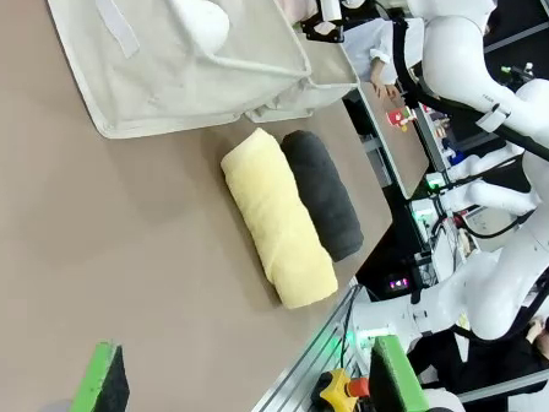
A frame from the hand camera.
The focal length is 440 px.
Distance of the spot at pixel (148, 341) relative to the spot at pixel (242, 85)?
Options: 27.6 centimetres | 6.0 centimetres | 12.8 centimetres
27.6 centimetres
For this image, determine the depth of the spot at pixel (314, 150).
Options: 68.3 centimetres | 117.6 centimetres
68.3 centimetres
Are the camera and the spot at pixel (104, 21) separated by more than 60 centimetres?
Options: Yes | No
No
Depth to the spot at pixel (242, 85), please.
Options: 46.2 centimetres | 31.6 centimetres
46.2 centimetres
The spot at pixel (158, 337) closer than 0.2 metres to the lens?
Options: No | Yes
No
